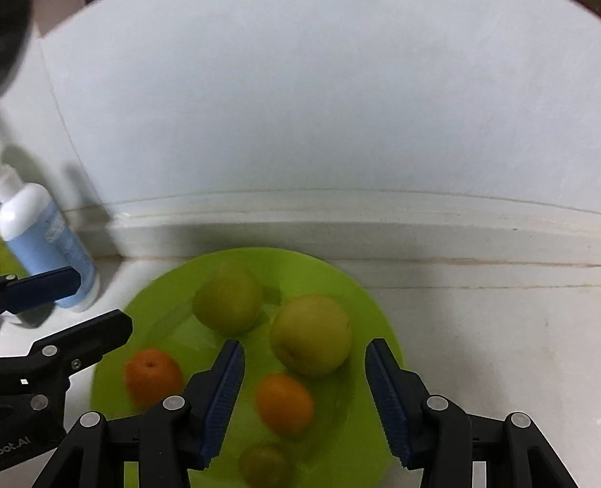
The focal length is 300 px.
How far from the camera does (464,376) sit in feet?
0.560

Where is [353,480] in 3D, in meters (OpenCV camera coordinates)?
(0.028, 0.125, 0.120)

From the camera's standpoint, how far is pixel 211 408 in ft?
0.237

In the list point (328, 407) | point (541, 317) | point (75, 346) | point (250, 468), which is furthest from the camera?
point (541, 317)

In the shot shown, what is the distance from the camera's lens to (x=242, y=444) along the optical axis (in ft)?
0.490

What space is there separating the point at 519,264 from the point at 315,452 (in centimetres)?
24.8

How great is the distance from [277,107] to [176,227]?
0.139m

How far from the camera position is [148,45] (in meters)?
0.151

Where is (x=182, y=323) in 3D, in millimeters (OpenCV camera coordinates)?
(-92, 61, 215)

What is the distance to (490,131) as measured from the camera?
0.569ft

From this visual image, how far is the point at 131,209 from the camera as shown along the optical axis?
0.843ft

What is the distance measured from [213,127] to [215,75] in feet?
0.131

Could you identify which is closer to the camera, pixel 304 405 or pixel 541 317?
pixel 304 405

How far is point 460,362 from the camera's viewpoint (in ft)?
0.586

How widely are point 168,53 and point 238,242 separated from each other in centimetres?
16.6

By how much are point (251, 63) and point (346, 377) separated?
20.8 cm

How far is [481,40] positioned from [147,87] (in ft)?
0.746

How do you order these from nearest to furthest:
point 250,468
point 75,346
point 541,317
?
point 75,346
point 250,468
point 541,317

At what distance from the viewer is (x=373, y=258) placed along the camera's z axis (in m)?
0.252

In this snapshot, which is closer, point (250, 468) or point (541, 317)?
point (250, 468)

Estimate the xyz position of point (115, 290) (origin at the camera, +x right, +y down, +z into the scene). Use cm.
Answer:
(-18.6, 4.3, 25.6)

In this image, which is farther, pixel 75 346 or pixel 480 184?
pixel 480 184

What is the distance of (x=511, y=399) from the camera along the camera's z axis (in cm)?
15.0
